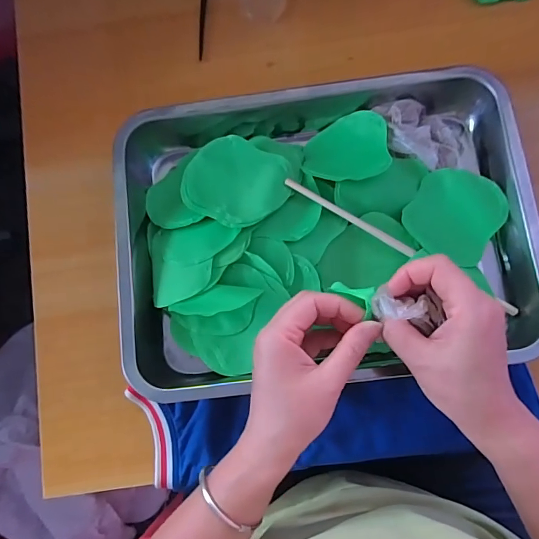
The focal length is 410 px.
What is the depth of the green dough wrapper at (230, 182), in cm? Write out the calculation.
Opposite edges: (189, 160), (282, 205)
Physical span ≈ 9.1 cm
Apparent span = √((282 - 189)² + (205 - 160)²) = 103 px
Distance from the camera = focal length · physical span / apparent span = 410 · 9.1 / 103 = 36.2 cm
